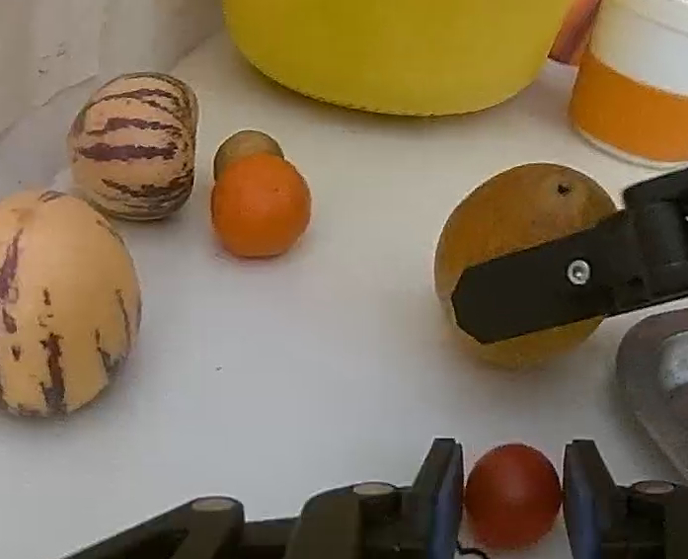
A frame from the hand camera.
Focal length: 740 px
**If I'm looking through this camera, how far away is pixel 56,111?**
approx. 25.4 cm

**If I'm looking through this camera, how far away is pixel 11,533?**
approx. 14.3 cm

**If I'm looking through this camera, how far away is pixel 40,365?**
approx. 15.4 cm

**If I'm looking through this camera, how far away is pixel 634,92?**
approx. 33.2 cm

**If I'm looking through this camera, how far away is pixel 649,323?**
approx. 21.9 cm

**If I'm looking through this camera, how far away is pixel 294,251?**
approx. 24.7 cm

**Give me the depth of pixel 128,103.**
approx. 22.4 cm

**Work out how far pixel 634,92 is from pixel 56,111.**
approx. 26.3 cm

